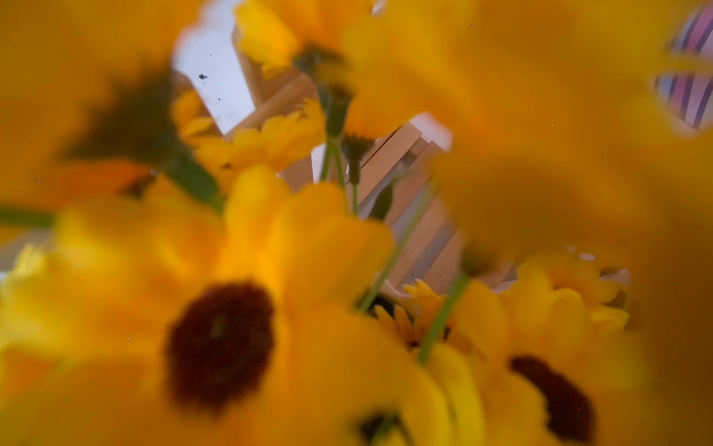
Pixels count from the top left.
point (285, 425) depth from viewpoint - 6 centimeters
point (281, 386) camera distance - 7 centimeters
point (437, 407) depth from viewpoint - 6 centimeters
depth of point (282, 371) - 5 centimeters
point (389, 405) depth value - 6 centimeters
point (393, 350) camera distance - 5 centimeters
point (395, 424) distance from viewpoint - 6 centimeters
